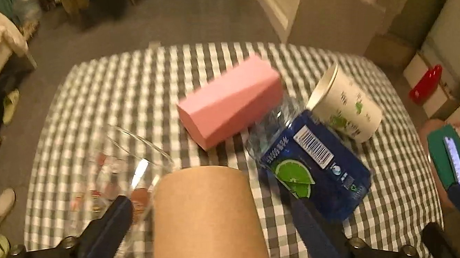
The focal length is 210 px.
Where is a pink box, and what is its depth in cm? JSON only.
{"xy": [240, 97], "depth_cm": 18.4}
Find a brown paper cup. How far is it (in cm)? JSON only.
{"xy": [211, 251], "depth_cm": 9.8}
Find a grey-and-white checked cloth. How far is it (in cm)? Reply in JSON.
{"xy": [134, 91], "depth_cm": 25.2}
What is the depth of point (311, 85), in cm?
26.5
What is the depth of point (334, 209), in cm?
14.2
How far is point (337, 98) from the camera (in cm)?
18.8
